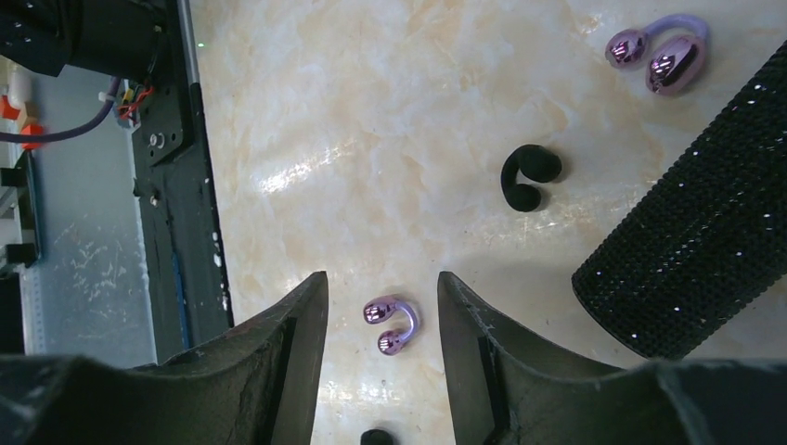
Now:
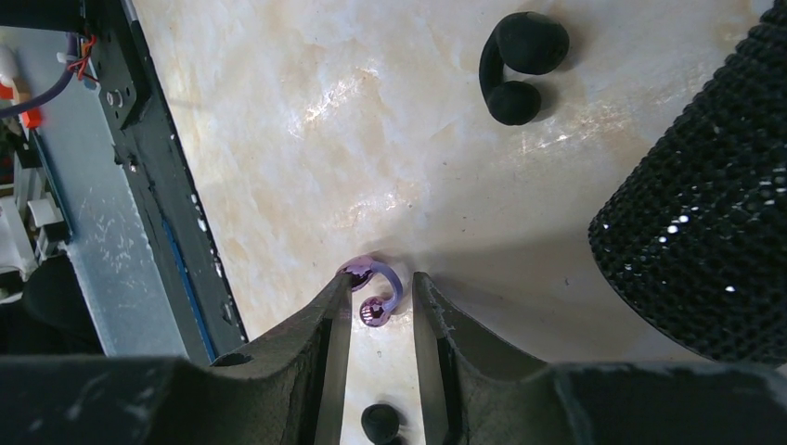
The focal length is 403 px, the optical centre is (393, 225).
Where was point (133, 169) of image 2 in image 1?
[153, 202]
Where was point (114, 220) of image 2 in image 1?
[107, 247]
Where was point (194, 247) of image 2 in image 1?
[201, 281]
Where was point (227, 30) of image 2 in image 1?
[292, 108]
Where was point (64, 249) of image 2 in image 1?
[19, 273]
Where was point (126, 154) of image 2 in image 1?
[149, 188]
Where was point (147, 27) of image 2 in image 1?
[208, 90]
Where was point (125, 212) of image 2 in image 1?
[125, 241]
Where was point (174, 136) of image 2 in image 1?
[208, 180]
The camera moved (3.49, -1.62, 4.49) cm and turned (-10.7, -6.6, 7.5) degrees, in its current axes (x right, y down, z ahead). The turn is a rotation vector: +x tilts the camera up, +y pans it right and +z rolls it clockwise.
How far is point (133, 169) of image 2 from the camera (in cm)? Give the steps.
Same point in image 1: (153, 202)
Lens distortion: small
With the camera's turn undone = (153, 202) rotated by (10.7, 6.6, -7.5) degrees = (202, 156)
Shift in x = 202 − 133 = 69 px
Pixels from centre = 202 − 393 = -191 px
Depth = (focal length × move right − pixels from centre × move ahead) ÷ shift = (403 × 3.49 − (-191) × 4.49) ÷ 69 = (1406.47 − (-857.59)) ÷ 69 = 2264.06 ÷ 69 = 32.8 cm
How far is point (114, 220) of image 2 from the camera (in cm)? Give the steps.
Same point in image 1: (107, 247)
Lens distortion: small
With the camera's turn undone = (107, 247) rotated by (10.7, 6.6, -7.5) degrees = (172, 204)
Shift in x = 172 − 114 = 58 px
Pixels from centre = 172 − 393 = -221 px
Depth = (focal length × move right − pixels from centre × move ahead) ÷ shift = (403 × 3.49 − (-221) × 4.49) ÷ 58 = (1406.47 − (-992.29)) ÷ 58 = 2398.76 ÷ 58 = 41.4 cm
